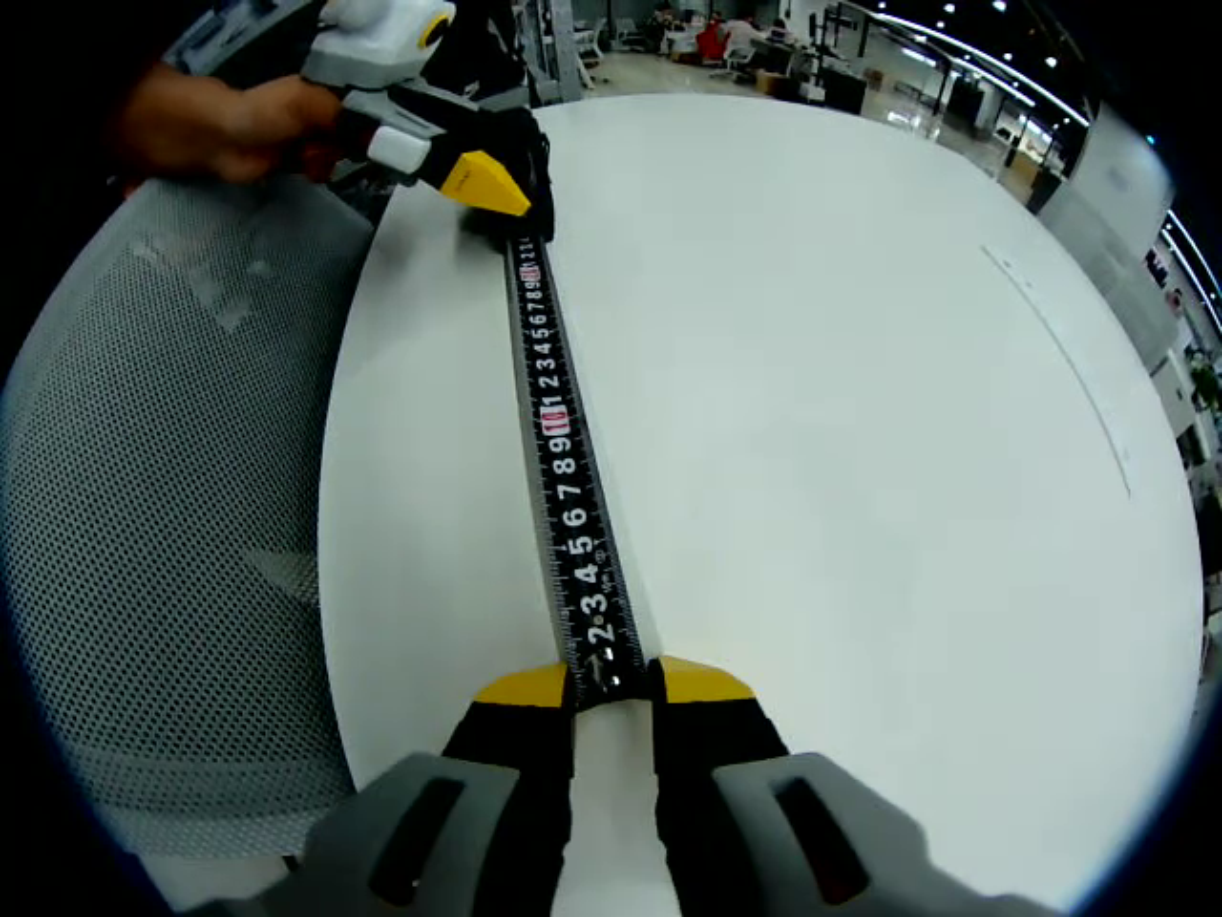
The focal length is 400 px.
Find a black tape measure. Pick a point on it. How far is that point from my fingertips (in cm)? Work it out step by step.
Where the fingertips would meet: at (627, 657), depth ≈ 12.5 cm
Black tape measure: at (592, 612), depth ≈ 11.5 cm
Ahead = object depth − fingertip depth = 11.5 − 12.5 = -1.0 cm
Right of the fingertips ≈ -1.1 cm
Down from the fingertips ≈ -2.0 cm
Distance = √(ahead² + right² + down²) = √((-1.0)² + (-1.1)² + (-2.0)²) = 2.5 cm
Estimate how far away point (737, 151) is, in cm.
28.8
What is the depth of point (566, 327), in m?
0.179
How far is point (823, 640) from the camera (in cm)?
12.3
